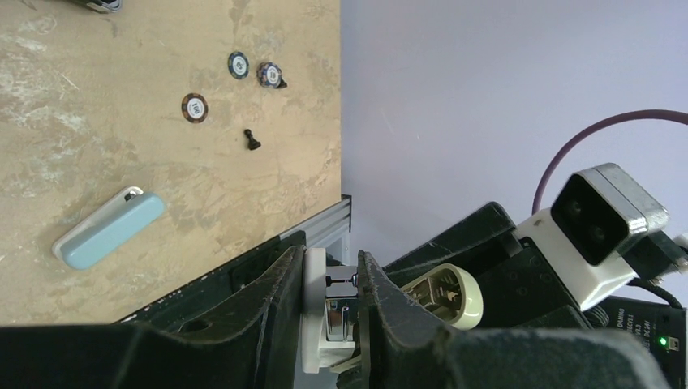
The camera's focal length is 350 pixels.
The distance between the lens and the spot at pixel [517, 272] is 202 millimeters.
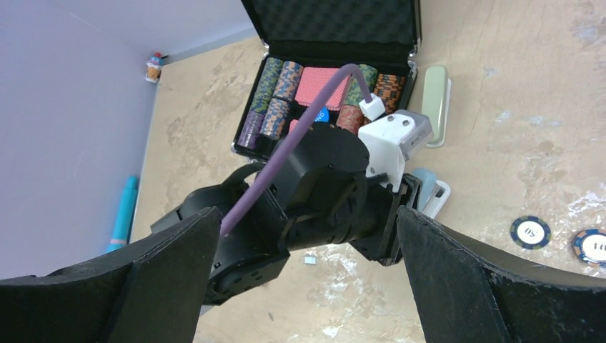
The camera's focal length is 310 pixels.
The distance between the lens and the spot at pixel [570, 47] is 387 millimeters.
